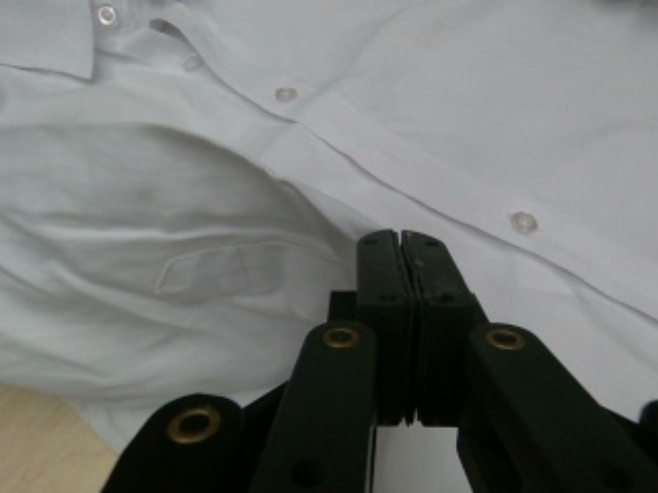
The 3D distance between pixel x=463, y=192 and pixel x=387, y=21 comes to 122 mm.
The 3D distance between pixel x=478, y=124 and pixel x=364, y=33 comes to 89 mm.
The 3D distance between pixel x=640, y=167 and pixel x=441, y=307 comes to 174 mm.
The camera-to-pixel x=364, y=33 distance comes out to 253 mm.
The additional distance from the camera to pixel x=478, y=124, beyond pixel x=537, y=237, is 31 mm.
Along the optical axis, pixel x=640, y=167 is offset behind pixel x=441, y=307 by 114 mm.
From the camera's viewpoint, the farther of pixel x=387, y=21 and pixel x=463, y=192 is pixel x=387, y=21.
